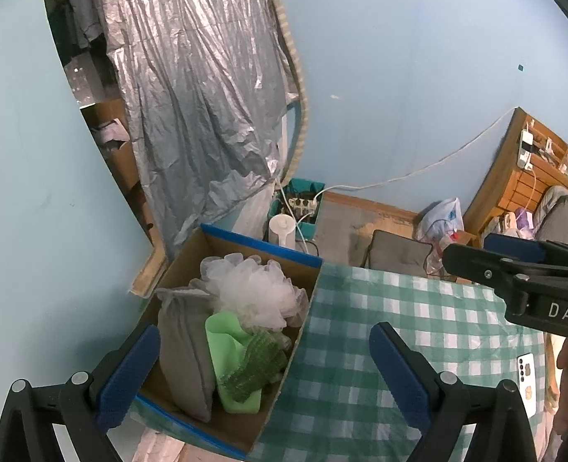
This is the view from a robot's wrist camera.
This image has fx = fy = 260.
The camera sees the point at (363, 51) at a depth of 87.8 cm.
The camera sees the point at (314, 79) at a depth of 104.8 cm.
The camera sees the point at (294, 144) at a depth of 129.5 cm.
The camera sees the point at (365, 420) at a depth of 31.6 cm.
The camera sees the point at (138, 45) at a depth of 27.7 cm.
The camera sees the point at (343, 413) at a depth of 32.7 cm.
